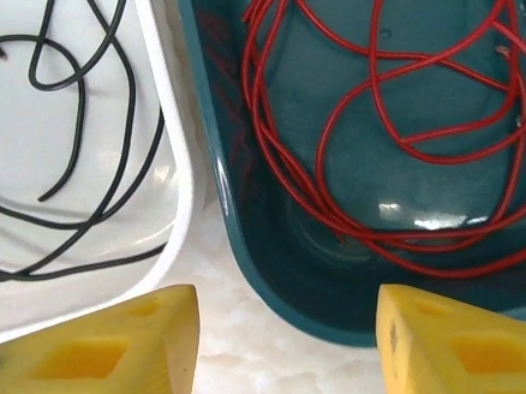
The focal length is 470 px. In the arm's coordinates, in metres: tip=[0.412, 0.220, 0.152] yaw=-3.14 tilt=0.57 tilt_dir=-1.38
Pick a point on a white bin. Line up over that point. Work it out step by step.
White bin: at (172, 136)
Spot straight below the gripper: (317, 234)
Gap right in the image: about -0.051 m
Gap up in the image: about 0.042 m
Image right, in the arm's axes = (cos(yaw), sin(yaw)) = (cos(-3.14), sin(-3.14)) = (-1.000, -0.002)
Image up, in the arm's axes = (-sin(yaw), cos(yaw)) = (0.002, -1.000)
Move = gap right * image right + gap up * image up = -0.051 * (-1.000, -0.002) + 0.042 * (0.002, -1.000) = (0.051, -0.042) m
New position = tip + move = (0.412, 0.220) + (0.051, -0.042) = (0.463, 0.178) m
Length of the move = sqrt(0.051^2 + (-0.042)^2) = 0.066 m
Lined up before the move (within 0.02 m)? 0.066 >= 0.02, so no
